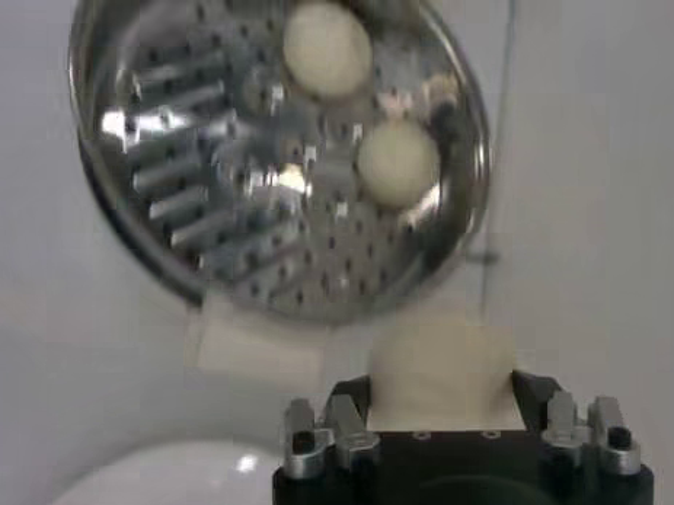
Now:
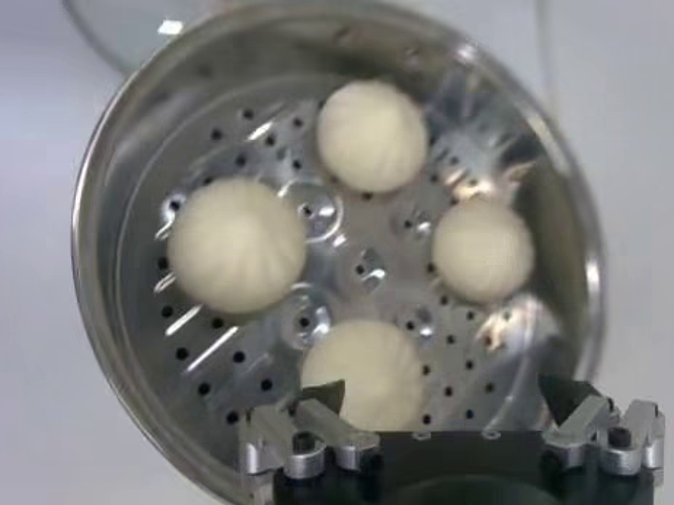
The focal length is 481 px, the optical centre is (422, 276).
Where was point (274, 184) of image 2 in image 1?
[243, 68]
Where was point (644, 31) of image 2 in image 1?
[582, 38]
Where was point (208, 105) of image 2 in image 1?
out of view
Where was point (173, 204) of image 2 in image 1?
[154, 56]
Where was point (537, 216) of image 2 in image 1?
[450, 148]
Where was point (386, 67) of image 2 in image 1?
out of view
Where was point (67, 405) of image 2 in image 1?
[21, 222]
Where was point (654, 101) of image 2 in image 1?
[578, 96]
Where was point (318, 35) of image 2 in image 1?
out of view
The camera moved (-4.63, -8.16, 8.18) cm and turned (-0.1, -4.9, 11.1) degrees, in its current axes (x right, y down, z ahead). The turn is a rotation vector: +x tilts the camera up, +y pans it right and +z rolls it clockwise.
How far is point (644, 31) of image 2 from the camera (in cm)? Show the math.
In image 1: (582, 38)
Lens distortion: small
Corrected for the turn = (582, 38) rotated by (0.1, 4.9, -11.1) degrees = (578, -1)
Disparity in x = 578 − 644 = -66 px
Pixels from centre = 578 − 422 = 156 px
Depth = (focal length × move right − pixels from centre × move ahead) / disparity = (481 × (-4.63) − 156 × 8.18) / (-66) = (-2227.03 − 1276.08) / (-66) = -3503.11 / (-66) = 53.1 cm
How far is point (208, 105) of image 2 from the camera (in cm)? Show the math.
In image 1: out of view, so can't triangulate
Depth ≈ 30.0 cm
